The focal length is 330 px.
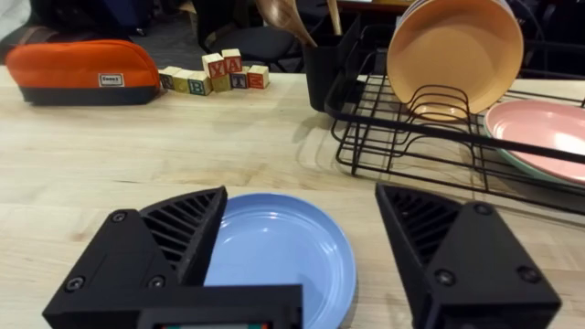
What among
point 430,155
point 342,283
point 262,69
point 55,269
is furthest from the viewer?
point 262,69

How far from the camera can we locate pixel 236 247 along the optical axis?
1.111ft

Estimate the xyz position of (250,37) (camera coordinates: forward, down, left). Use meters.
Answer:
(1.847, -0.680, 0.252)

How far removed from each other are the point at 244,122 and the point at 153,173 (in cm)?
15.4

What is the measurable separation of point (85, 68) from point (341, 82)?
1.320 feet

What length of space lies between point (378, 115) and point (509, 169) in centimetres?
19.3

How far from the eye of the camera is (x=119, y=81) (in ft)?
1.77

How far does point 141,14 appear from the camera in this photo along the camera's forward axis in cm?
309.9

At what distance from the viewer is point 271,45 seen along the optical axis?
5.807 ft

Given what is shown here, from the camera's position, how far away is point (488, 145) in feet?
1.06

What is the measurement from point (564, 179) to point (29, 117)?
73.5cm

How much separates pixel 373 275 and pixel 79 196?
13.72 inches

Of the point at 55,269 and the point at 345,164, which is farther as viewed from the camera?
the point at 345,164

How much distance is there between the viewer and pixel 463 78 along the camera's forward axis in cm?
49.3

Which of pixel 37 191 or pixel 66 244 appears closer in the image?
pixel 66 244

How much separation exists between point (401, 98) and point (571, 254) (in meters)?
0.29

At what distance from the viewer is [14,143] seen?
0.48m

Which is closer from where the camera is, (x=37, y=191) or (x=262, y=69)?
(x=37, y=191)

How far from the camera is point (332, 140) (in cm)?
48.1

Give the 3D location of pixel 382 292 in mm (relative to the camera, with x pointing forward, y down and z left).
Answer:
(305, 122, -78)

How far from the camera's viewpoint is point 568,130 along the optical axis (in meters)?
0.45

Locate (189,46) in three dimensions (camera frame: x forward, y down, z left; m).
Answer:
(2.742, -0.935, 0.877)

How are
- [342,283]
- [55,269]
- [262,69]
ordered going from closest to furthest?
[342,283], [55,269], [262,69]
